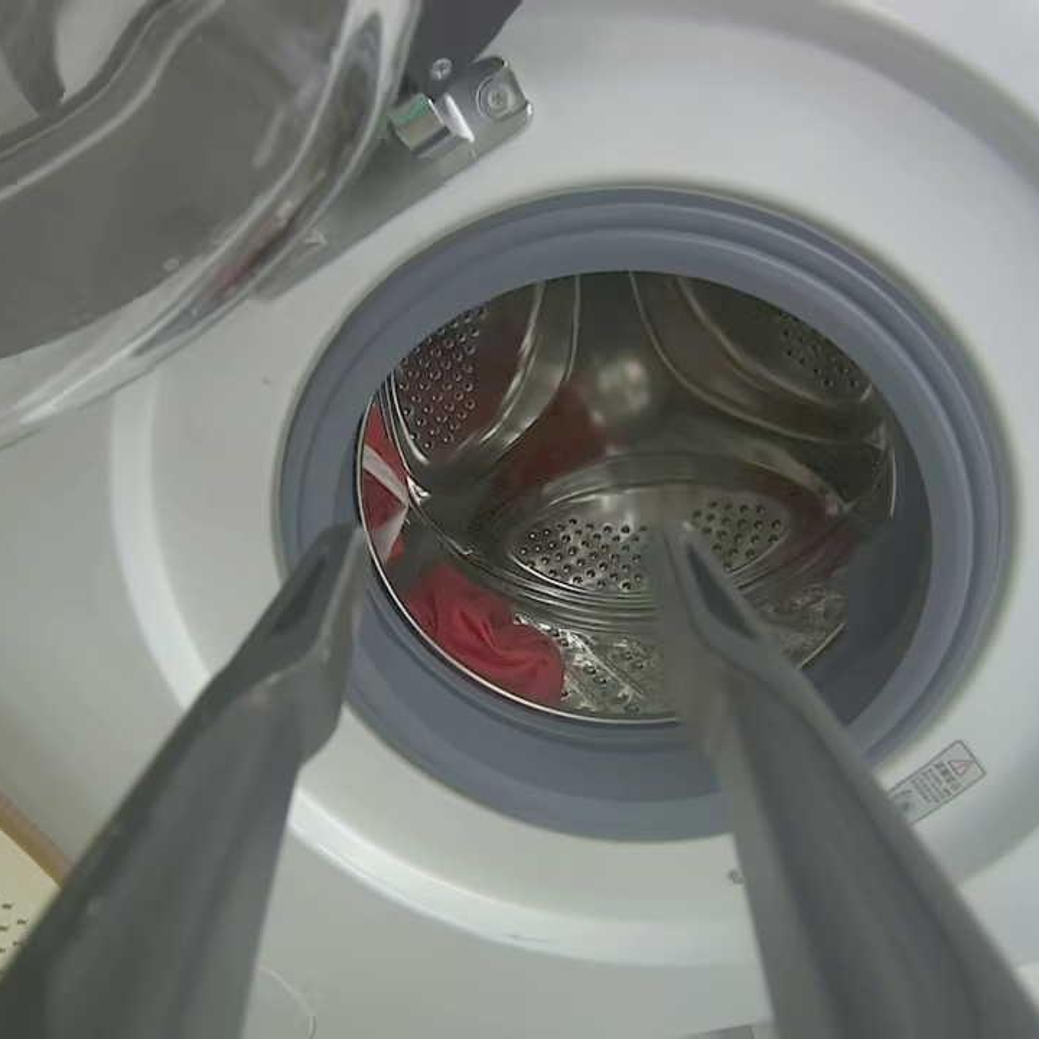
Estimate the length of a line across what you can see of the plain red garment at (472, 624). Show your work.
True size ≈ 15.4 cm
Edge pixels: (417, 583), (561, 691)
Size in pixels = √((561 - 417)² + (691 - 583)²) = 180 px
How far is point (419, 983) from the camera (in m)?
0.461
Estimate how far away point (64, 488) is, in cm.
35.9
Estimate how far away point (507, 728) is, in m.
0.457
